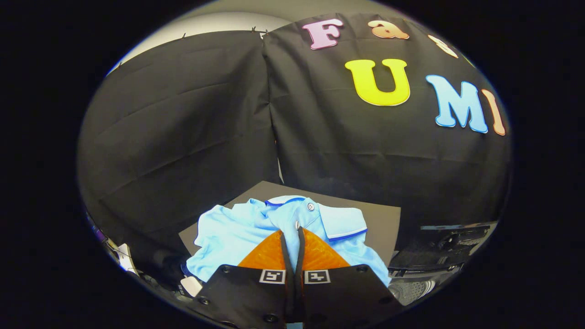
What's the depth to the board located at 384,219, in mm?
231 millimetres
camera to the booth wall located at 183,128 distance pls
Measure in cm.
53 centimetres
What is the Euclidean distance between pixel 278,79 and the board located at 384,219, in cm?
90 centimetres
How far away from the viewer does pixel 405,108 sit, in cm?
51 centimetres
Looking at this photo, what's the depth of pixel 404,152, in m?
0.60 metres
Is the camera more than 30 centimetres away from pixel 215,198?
yep
